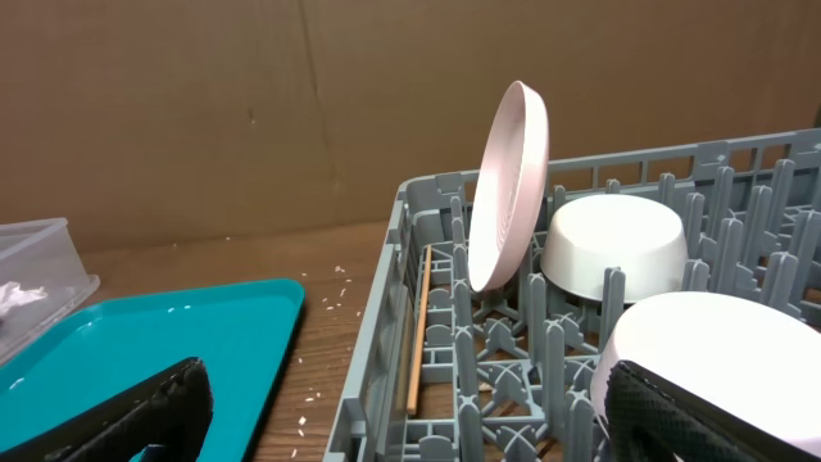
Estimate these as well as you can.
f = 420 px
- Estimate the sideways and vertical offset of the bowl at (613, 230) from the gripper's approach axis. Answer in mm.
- To line the gripper up with the bowl at (613, 230) in its own frame, it should move 158mm to the right and 62mm down.
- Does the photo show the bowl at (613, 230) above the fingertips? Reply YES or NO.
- YES.
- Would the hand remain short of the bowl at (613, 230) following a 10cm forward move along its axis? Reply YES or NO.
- YES
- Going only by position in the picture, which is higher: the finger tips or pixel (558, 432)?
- In the picture, the finger tips appear higher than pixel (558, 432).
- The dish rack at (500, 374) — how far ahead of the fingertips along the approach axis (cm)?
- 14.7cm more.
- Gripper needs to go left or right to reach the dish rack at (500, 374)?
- Should be right.
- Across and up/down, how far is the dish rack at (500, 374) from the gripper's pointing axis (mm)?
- Move the gripper 64mm to the right and 137mm down.
